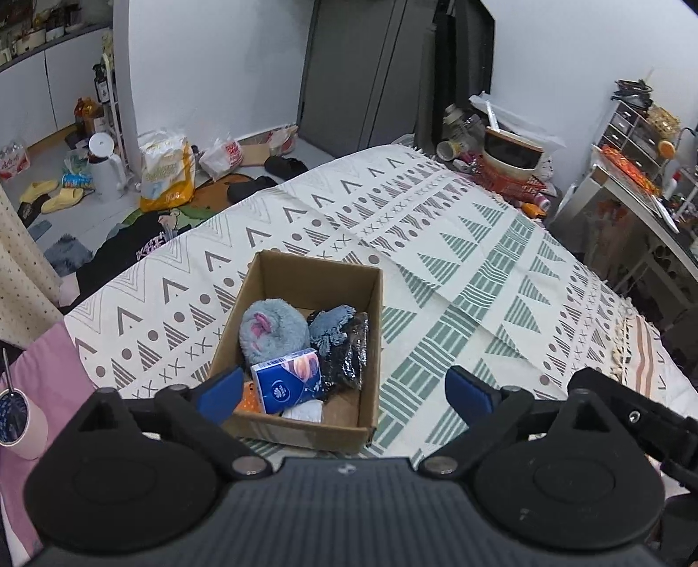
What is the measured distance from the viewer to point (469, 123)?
2.689ft

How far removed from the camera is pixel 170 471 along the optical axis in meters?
0.05

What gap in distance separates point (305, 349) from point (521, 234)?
0.57 metres

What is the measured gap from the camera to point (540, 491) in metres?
0.04

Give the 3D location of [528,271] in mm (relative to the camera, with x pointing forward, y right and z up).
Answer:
(575, 354, 25)

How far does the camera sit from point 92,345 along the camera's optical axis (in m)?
0.34

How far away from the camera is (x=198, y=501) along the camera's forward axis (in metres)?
0.04

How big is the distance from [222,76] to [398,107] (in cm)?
79.5

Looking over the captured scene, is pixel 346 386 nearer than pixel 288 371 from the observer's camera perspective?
No

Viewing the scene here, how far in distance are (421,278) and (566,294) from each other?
32.2cm

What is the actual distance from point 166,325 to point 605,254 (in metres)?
1.18

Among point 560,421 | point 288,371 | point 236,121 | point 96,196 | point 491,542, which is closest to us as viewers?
point 491,542

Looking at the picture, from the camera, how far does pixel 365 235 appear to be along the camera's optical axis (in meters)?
0.58

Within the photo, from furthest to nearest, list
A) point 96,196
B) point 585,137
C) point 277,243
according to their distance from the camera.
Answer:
point 96,196, point 585,137, point 277,243

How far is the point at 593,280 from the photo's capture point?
2.009 feet

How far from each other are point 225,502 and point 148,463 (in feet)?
0.07

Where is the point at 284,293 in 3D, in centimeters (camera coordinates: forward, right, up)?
(43.2, -8.6, -1.3)

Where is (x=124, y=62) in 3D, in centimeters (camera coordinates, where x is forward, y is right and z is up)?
(80.4, -85.0, 85.1)

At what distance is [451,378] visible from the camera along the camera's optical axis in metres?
0.13

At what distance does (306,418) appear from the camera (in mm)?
313

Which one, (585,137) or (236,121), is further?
(236,121)

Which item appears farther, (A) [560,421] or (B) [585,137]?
(B) [585,137]

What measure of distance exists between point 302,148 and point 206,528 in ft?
5.87
